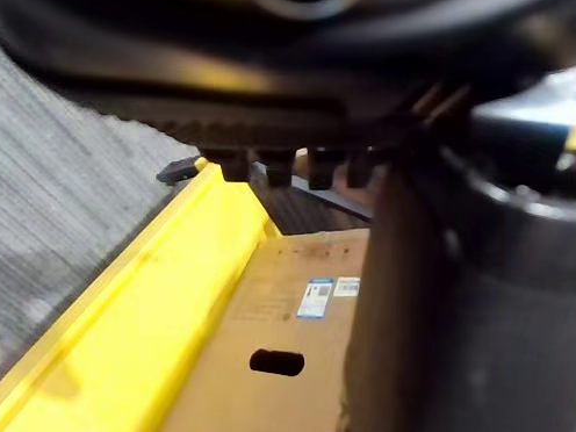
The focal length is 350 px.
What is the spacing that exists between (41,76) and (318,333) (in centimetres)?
40.8

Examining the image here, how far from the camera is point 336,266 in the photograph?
0.473 m

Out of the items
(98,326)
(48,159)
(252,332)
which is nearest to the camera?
(98,326)

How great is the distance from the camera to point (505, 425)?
0.171ft

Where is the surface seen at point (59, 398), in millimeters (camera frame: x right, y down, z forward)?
(-236, 189, 364)

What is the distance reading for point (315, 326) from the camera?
42.7 cm

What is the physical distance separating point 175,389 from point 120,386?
80 mm

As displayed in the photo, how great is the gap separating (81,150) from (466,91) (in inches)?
27.06

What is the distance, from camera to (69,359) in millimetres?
374

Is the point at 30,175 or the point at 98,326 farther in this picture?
the point at 30,175

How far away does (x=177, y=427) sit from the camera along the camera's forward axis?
43.0cm

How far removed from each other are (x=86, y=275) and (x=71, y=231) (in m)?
0.079

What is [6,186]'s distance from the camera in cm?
52.9

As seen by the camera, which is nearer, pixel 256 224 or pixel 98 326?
pixel 98 326

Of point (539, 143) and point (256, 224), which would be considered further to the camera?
point (256, 224)

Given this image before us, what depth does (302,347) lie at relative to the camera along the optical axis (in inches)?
16.44

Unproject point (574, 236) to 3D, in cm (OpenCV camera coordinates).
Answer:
(3.7, 0.3, 4.3)

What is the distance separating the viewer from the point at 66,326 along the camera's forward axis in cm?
38.8

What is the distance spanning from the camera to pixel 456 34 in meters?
0.043

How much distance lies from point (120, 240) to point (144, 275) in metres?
0.238

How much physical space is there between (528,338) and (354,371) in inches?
1.59

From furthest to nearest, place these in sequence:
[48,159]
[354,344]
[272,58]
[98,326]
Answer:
[48,159] > [98,326] > [354,344] > [272,58]

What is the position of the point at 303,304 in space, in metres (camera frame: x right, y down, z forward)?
(0.021, 0.120, 0.460)
